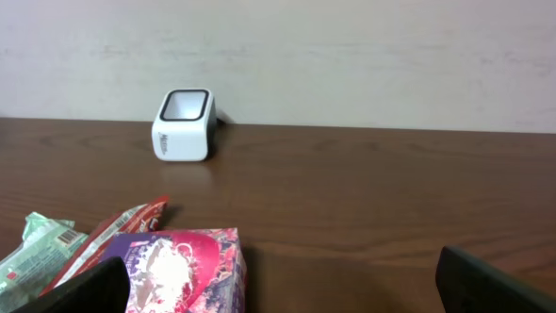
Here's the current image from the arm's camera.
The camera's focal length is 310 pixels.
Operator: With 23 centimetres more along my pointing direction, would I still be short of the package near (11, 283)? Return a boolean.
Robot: False
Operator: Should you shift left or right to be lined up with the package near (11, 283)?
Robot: Left.
